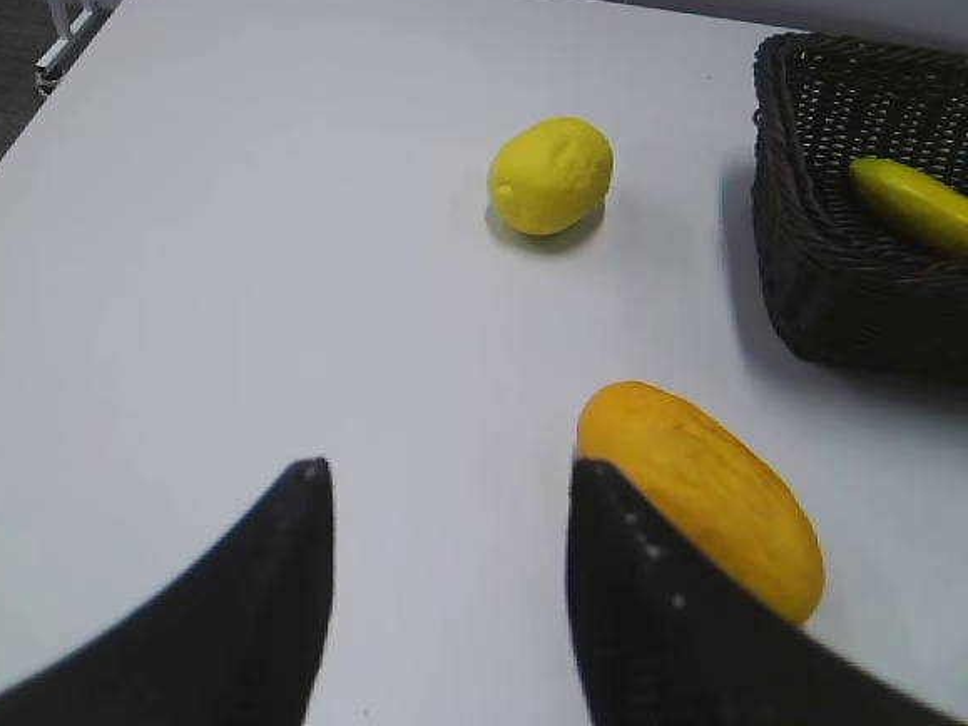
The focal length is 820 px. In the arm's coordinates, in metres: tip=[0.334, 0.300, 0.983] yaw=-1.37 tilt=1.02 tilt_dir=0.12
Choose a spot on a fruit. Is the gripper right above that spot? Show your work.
Fruit: pixel (706, 482)
Going straight down, the gripper lands: below the picture
Offset right in the picture ≈ 0.132 m
Offset up in the picture ≈ 0.100 m
Picture right, in the arm's axes = (cos(yaw), sin(yaw)) = (cos(-1.37), sin(-1.37)) = (0.199, -0.980)
Picture up, in the arm's axes = (-sin(yaw), cos(yaw)) = (0.980, 0.199)
Move = offset right × picture right + offset up × picture up = 0.132 × (0.199, -0.980) + 0.100 × (0.980, 0.199) = (0.124, -0.109) m
Target = tip + move = (0.334, 0.300) + (0.124, -0.109) = (0.458, 0.191) m
Distance to move = √(0.124² + (-0.109)²) = 0.165 m
Lined up (within 0.02 m)? 0.165 ≥ 0.02, so no
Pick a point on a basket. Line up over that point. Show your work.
Basket: pixel (861, 298)
Going straight down, the gripper lands: below the picture
Offset right in the picture ≈ 0.212 m
Offset up in the picture ≈ 0.185 m
Picture right, in the arm's axes = (cos(yaw), sin(yaw)) = (cos(-1.37), sin(-1.37)) = (0.199, -0.980)
Picture up, in the arm's axes = (-sin(yaw), cos(yaw)) = (0.980, 0.199)
Move = offset right × picture right + offset up × picture up = 0.212 × (0.199, -0.980) + 0.185 × (0.980, 0.199) = (0.223, -0.171) m
Target = tip + move = (0.334, 0.300) + (0.223, -0.171) = (0.557, 0.129) m
Distance to move = √(0.223² + (-0.171)²) = 0.281 m
Already lined up (within 0.02 m)? 0.281 ≥ 0.02, so no
